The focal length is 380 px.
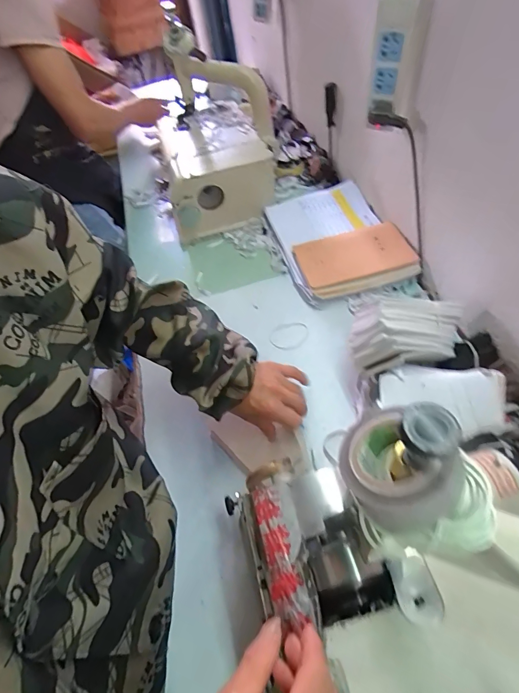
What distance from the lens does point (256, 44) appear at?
131.0 cm

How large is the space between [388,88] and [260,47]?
998 mm

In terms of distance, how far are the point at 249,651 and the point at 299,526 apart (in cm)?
10.9

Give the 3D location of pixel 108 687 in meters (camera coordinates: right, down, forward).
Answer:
(-0.121, 0.274, 0.301)

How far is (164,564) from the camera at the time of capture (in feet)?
1.223

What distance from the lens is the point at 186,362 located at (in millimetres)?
463

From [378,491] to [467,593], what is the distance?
21.9 cm

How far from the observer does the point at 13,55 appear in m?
0.778

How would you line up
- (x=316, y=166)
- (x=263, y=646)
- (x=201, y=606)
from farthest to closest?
(x=316, y=166) → (x=201, y=606) → (x=263, y=646)

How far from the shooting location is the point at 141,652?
328 millimetres

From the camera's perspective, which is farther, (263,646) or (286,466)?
(286,466)

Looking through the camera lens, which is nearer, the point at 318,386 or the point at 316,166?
the point at 318,386

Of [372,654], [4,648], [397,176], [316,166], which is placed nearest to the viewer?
[4,648]

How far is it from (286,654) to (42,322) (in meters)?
0.321

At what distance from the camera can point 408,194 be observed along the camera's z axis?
80.9 cm

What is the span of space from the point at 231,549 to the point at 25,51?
39.44 inches

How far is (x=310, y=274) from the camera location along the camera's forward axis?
2.240ft

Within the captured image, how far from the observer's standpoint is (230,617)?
0.431m

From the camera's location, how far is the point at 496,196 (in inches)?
22.57

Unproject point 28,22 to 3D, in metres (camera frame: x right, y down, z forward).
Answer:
(-0.445, -0.625, 0.725)

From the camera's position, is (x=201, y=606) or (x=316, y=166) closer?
(x=201, y=606)

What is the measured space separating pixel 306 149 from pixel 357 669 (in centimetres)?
104.7

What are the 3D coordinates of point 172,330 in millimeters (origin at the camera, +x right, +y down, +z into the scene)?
(-101, -19, 435)
